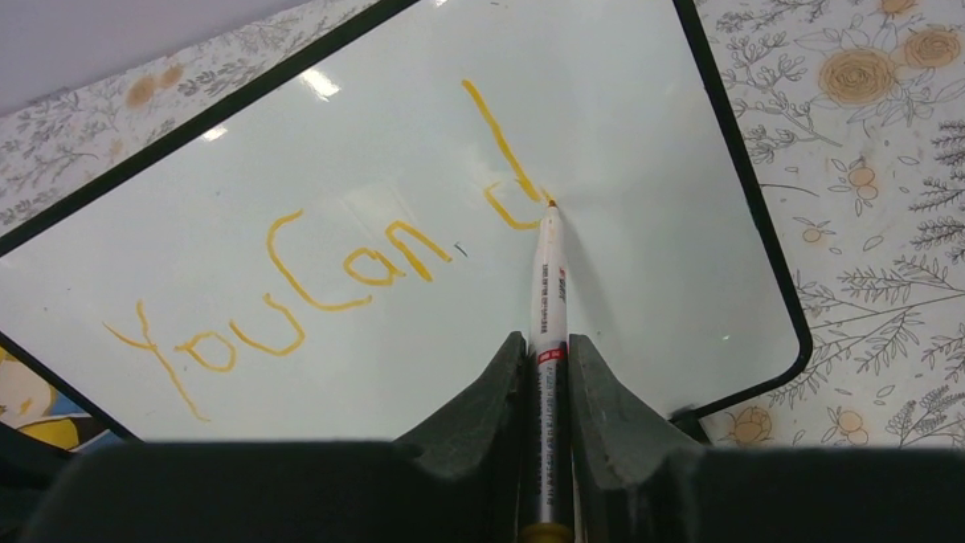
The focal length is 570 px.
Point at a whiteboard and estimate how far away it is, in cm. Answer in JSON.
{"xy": [269, 292], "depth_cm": 22.2}
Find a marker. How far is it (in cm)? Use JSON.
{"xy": [546, 515], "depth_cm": 9.7}
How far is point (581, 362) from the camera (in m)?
0.12
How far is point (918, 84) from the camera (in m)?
0.31
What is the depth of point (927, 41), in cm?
32.0
